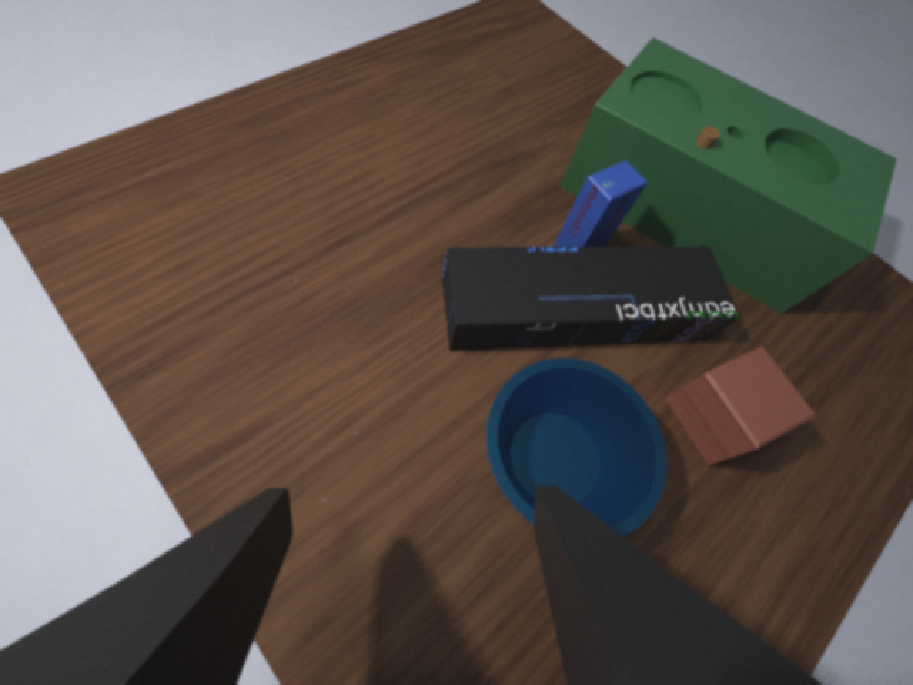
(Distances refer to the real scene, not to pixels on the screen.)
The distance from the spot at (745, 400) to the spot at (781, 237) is 9cm.
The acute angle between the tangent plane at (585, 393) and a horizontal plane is 67°.
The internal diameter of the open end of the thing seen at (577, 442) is 6cm.
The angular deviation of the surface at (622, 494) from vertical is 23°.
